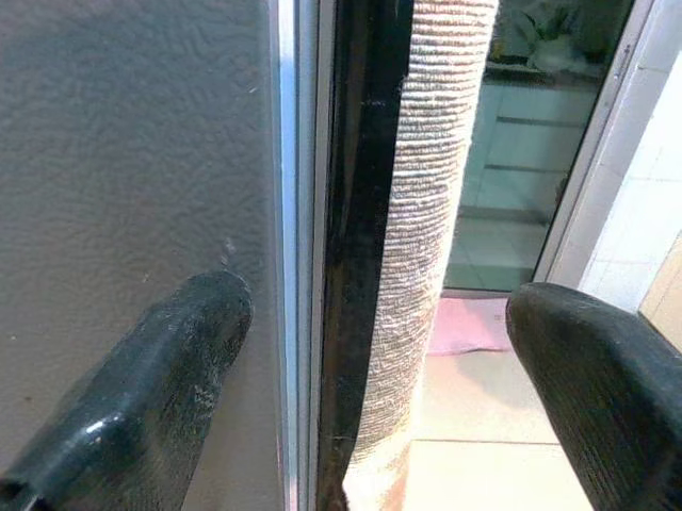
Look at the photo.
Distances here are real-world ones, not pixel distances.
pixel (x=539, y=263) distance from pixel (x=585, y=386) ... 1457 mm
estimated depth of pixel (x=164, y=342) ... 68 mm
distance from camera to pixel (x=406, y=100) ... 80 mm
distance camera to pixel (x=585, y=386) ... 71 mm
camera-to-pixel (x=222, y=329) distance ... 90 mm
